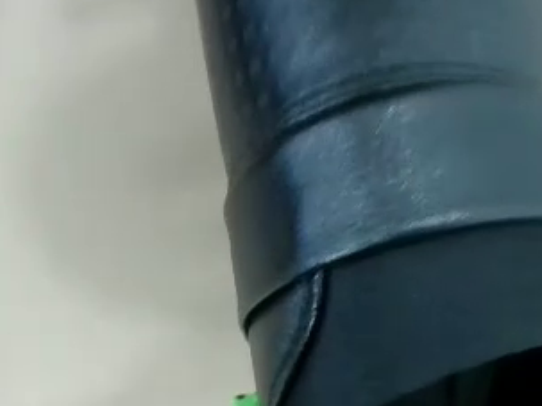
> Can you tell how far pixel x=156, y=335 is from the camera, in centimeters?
26.2 centimeters
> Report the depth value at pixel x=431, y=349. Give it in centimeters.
9.5 centimeters
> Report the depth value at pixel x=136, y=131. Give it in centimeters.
23.5 centimeters
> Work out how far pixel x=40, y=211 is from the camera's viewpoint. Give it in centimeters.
24.2 centimeters
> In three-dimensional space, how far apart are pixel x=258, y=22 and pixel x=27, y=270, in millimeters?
174 millimeters
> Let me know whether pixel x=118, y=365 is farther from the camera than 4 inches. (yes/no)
Yes
